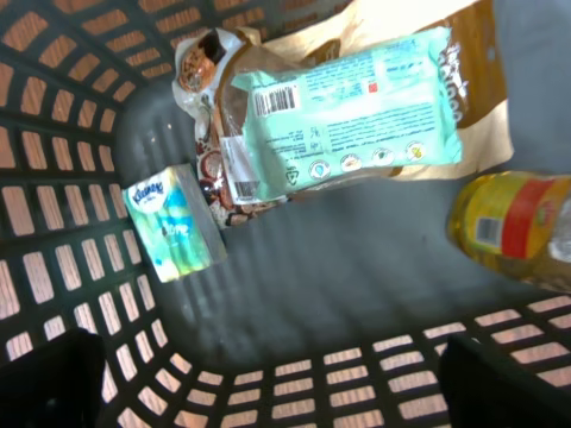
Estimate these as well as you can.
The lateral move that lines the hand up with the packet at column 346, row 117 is 4.8 centimeters right.
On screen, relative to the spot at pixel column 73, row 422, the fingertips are higher.
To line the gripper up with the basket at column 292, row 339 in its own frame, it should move 1.9 centimeters right and 14.6 centimeters down.
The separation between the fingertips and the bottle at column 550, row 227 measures 14.7 centimeters.
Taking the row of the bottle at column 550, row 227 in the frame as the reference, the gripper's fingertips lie below it.
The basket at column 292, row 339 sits 21.4 centimeters from the gripper's fingertips.
